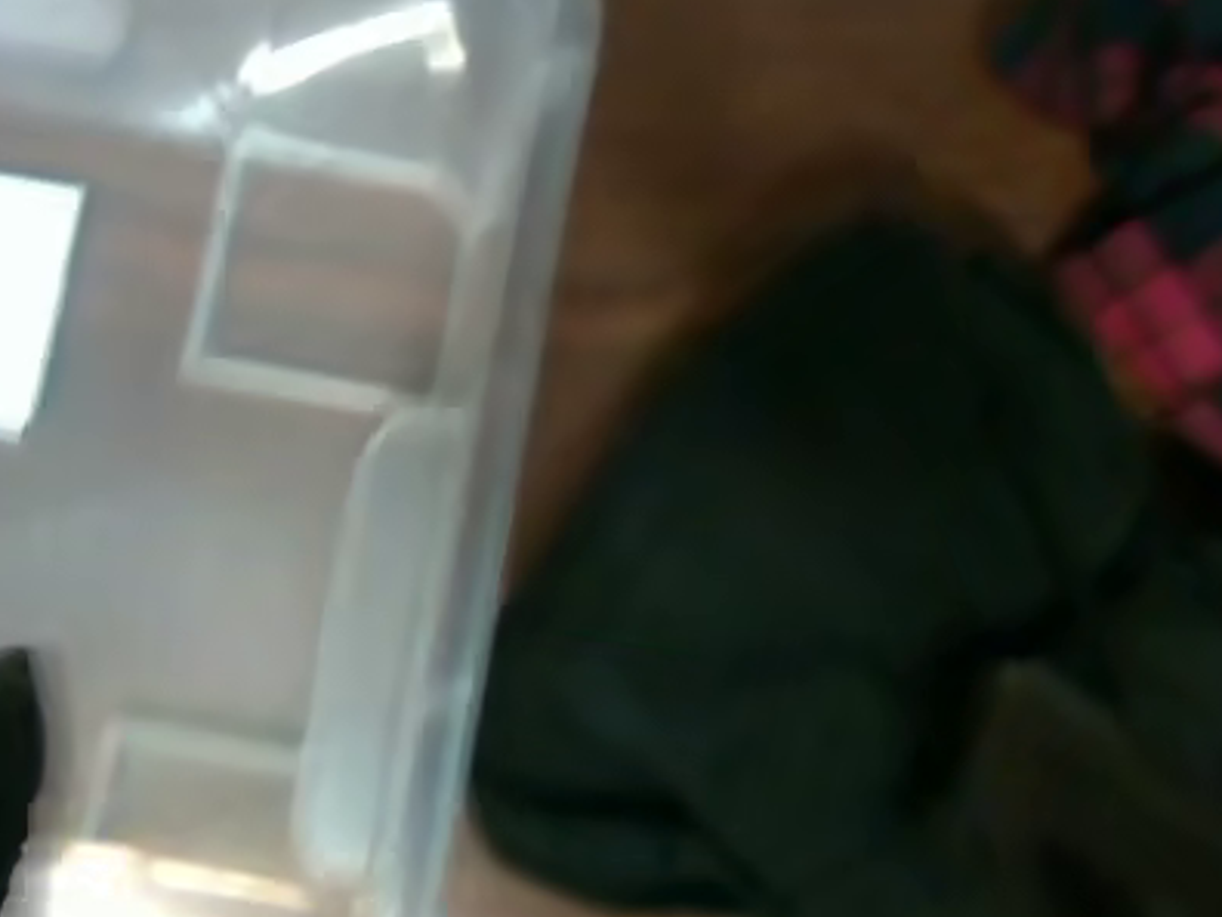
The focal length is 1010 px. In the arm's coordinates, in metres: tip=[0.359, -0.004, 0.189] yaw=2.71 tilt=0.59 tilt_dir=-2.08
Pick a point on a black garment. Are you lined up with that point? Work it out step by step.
Black garment: at (862, 585)
Going straight down, the gripper lands at: (479, 596)
Offset right in the picture: about 0.095 m
Offset up in the picture: about 0.006 m
Picture right, in the arm's axes = (cos(yaw), sin(yaw)) = (cos(2.71), sin(2.71)) = (-0.908, 0.418)
Picture up, in the arm's axes = (-sin(yaw), cos(yaw)) = (-0.418, -0.908)
Move = offset right * picture right + offset up * picture up = 0.095 * (-0.908, 0.418) + 0.006 * (-0.418, -0.908) = (-0.089, 0.034) m
Target = tip + move = (0.359, -0.004) + (-0.089, 0.034) = (0.270, 0.030) m
Distance to move = sqrt((-0.089)^2 + 0.034^2) = 0.095 m
Lined up (within 0.02 m)? 0.095 >= 0.02, so no
